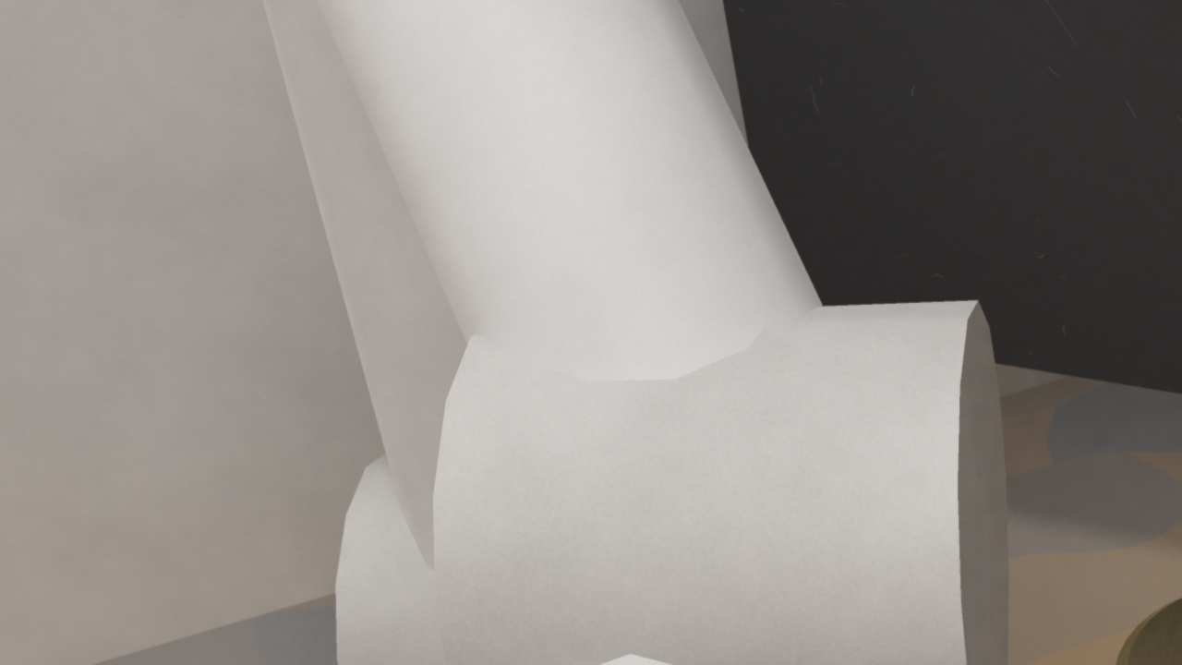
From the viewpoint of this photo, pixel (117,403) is 84 cm away.
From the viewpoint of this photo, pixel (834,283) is 81 cm away.
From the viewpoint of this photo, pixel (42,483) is 86 cm away.
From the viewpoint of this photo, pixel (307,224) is 82 cm away.
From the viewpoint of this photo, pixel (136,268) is 82 cm away.
